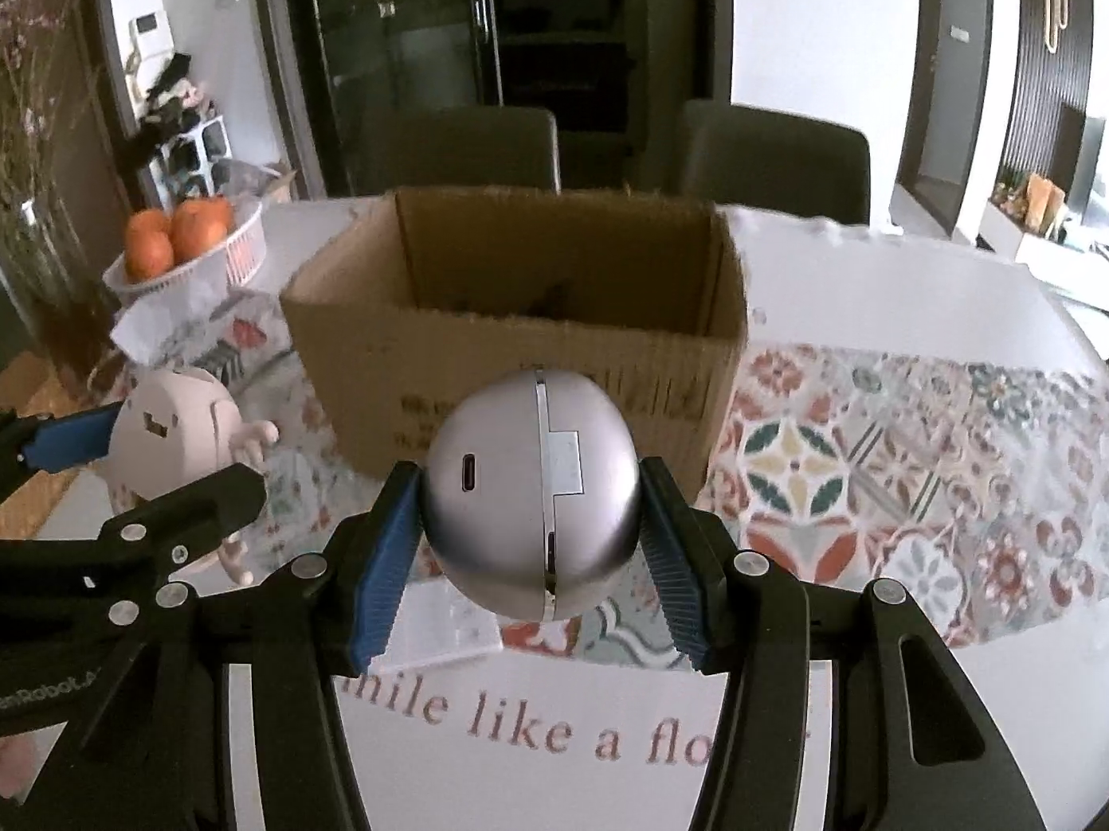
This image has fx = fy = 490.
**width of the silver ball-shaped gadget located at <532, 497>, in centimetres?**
4.8

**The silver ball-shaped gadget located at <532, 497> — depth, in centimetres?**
9.7

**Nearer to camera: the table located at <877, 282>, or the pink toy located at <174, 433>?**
pink toy

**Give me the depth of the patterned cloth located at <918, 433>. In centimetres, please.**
30.6

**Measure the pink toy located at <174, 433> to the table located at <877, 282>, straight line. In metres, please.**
0.641

